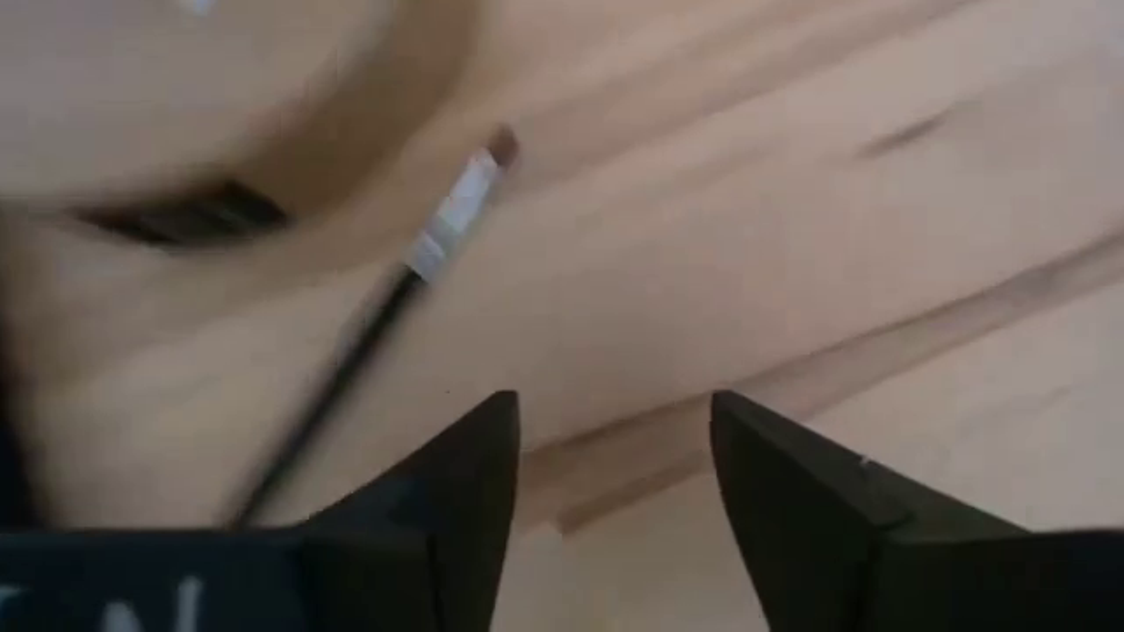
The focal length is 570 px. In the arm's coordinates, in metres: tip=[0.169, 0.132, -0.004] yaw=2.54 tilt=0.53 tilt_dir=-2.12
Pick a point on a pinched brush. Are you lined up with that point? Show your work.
Pinched brush: pixel (446, 230)
Going straight down, the gripper lands at: (615, 421)
Gap right in the picture: about -0.038 m
Gap up in the picture: about 0.043 m
Picture right, in the arm's axes = (cos(yaw), sin(yaw)) = (cos(2.54), sin(2.54)) = (-0.824, 0.566)
Picture up, in the arm's axes = (-sin(yaw), cos(yaw)) = (-0.566, -0.824)
Move = gap right * picture right + gap up * picture up = -0.038 * (-0.824, 0.566) + 0.043 * (-0.566, -0.824) = (0.007, -0.057) m
New position = tip + move = (0.169, 0.132) + (0.007, -0.057) = (0.176, 0.075) m
Distance to move = sqrt(0.007^2 + (-0.057)^2) = 0.057 m
Lined up (within 0.02 m)? 0.057 >= 0.02, so no
